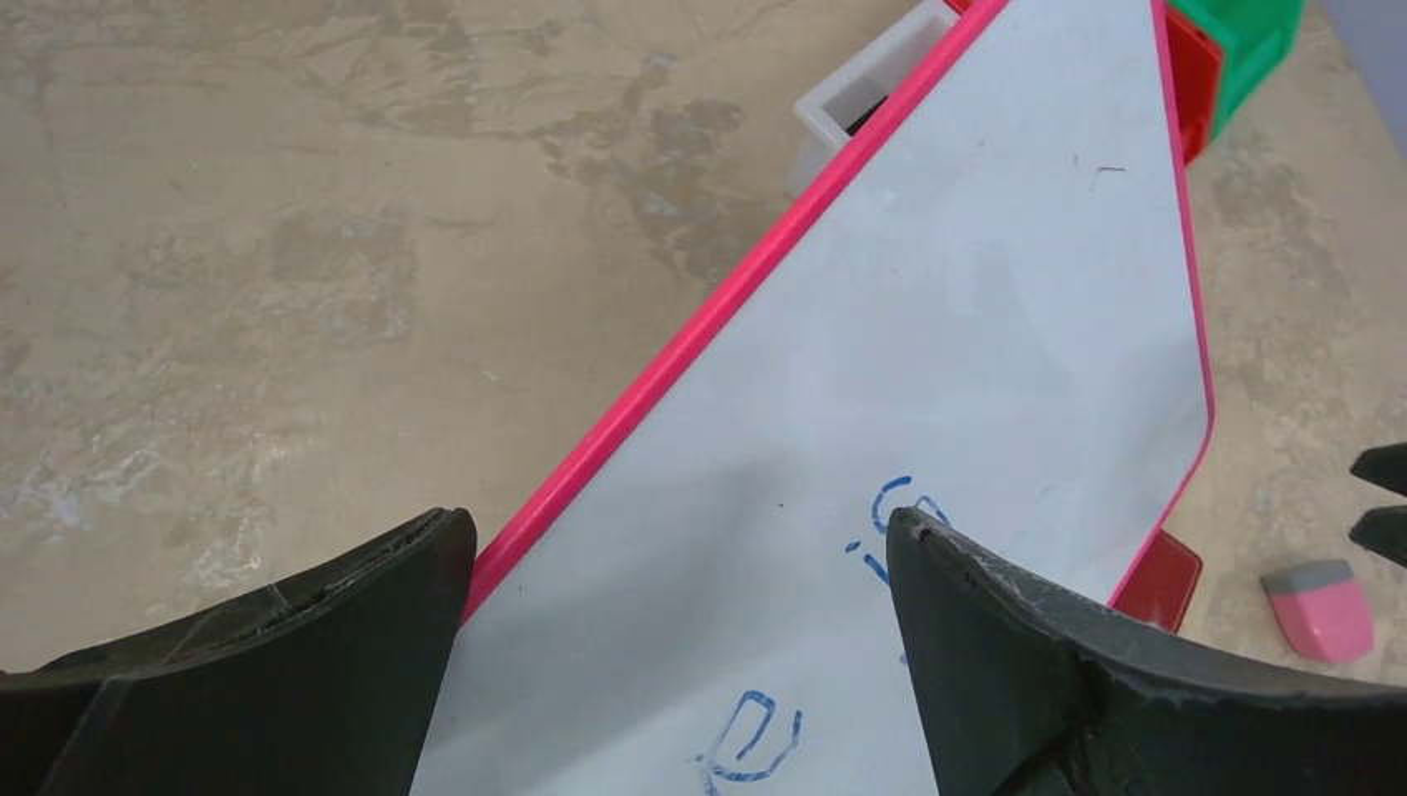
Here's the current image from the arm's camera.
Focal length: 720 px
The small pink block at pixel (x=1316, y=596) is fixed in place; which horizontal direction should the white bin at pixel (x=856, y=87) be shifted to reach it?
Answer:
right
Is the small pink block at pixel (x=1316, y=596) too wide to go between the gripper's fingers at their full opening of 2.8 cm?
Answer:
yes
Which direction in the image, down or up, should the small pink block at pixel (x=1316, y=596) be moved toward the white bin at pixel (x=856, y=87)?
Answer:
up
